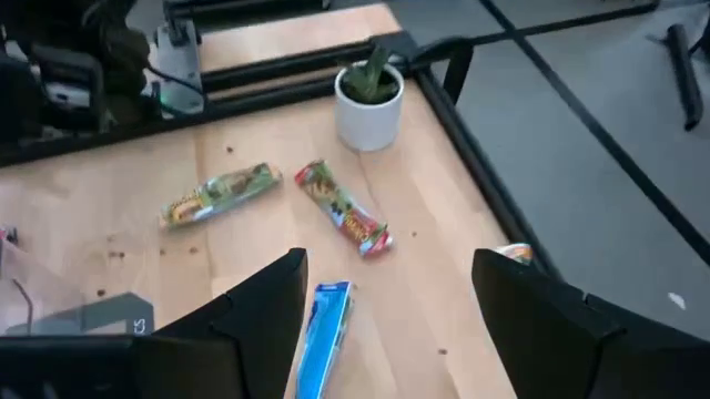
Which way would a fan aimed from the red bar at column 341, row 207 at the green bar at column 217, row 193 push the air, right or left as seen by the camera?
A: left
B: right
A

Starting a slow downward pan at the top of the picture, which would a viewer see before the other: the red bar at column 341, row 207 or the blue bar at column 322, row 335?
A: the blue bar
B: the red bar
B

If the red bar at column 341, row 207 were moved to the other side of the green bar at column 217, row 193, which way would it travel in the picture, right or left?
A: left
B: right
A

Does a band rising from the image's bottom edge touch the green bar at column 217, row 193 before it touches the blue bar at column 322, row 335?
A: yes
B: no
B

